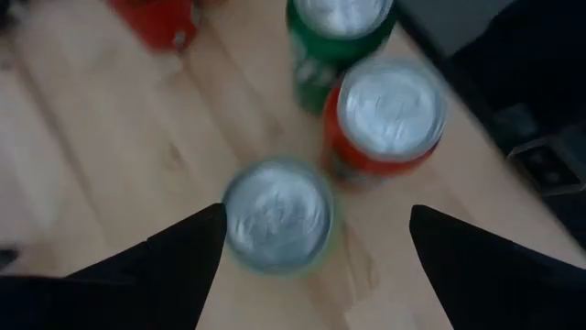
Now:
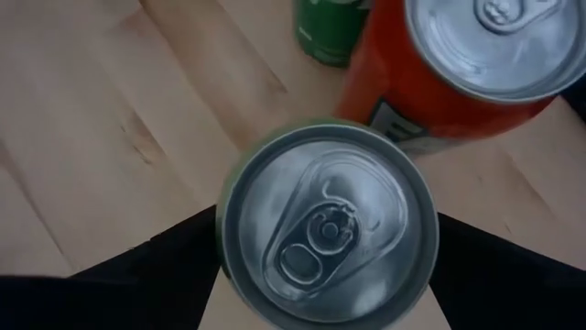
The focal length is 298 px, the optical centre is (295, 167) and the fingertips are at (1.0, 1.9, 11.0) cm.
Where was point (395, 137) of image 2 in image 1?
[346, 174]
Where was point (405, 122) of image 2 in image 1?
[347, 167]
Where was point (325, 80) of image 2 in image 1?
[313, 126]
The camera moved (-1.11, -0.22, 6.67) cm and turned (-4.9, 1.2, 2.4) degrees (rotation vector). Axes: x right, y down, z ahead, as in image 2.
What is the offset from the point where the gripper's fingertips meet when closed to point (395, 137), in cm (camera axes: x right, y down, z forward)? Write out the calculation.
Match in image 1: (346, 174)
Lens distortion: small
With the camera's turn undone = (346, 174) rotated by (4.9, -1.2, -2.4) degrees = (339, 147)
Disparity in x = 339 - 395 = -56 px
Pixels from centre = 339 - 295 = 44 px
Depth = (focal length * move right - pixels from centre * move ahead) / disparity = (298 * (-1.11) - 44 * 6.67) / (-56) = (-330.78 - 293.48) / (-56) = -624.26 / (-56) = 11.1 cm
Right of the camera = (x - centre x) * depth / focal length = (395 - 295) * 11.1 / 298 = 3.7 cm
Down from the camera = (y - centre y) * depth / focal length = (137 - 167) * 11.1 / 298 = -1.1 cm
Offset = (right, down, depth) - fingertips = (3.7, -1.1, 11.1) - (1.0, 1.9, 11.0) = (2.7, -3.0, 0.1) cm
If I closed now, would that point be between the fingertips? no
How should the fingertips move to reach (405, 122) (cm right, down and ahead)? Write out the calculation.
Match in image 1: (347, 167)
Lens distortion: small
With the camera's turn undone = (347, 167) rotated by (4.9, -1.2, -2.4) degrees = (340, 139)
Disparity in x = 340 - 405 = -65 px
Pixels from centre = 340 - 295 = 45 px
Depth = (focal length * move right - pixels from centre * move ahead) / disparity = (298 * (-1.11) - 45 * 6.67) / (-65) = (-330.78 - 300.15) / (-65) = -630.93 / (-65) = 9.7 cm
Right of the camera = (x - centre x) * depth / focal length = (405 - 295) * 9.7 / 298 = 3.6 cm
Down from the camera = (y - centre y) * depth / focal length = (122 - 167) * 9.7 / 298 = -1.5 cm
Offset = (right, down, depth) - fingertips = (3.6, -1.5, 9.7) - (1.0, 1.9, 11.0) = (2.6, -3.4, -1.3) cm
If I closed now, would that point be between the fingertips? no
